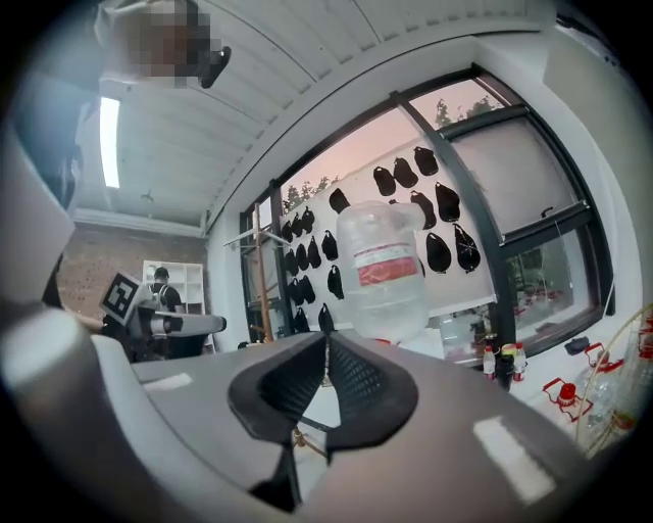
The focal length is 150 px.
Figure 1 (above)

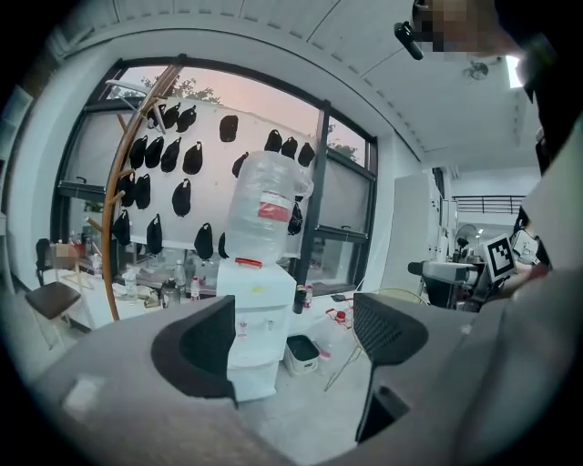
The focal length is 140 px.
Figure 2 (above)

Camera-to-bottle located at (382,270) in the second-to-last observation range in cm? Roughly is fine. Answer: 42 cm
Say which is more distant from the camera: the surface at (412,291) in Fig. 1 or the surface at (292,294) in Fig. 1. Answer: the surface at (292,294) in Fig. 1
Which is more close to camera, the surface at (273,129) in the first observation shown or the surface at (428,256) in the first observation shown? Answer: the surface at (428,256) in the first observation shown
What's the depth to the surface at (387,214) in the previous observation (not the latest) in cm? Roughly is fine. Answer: 45 cm
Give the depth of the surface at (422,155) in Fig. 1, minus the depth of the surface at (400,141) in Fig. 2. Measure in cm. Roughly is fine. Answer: -67 cm
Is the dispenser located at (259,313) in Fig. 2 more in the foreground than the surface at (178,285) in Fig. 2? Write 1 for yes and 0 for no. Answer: 1
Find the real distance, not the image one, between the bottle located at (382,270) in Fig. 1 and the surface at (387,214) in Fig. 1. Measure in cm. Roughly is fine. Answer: 17 cm
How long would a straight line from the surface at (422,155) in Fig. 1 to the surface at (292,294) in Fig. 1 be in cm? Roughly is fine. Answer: 165 cm
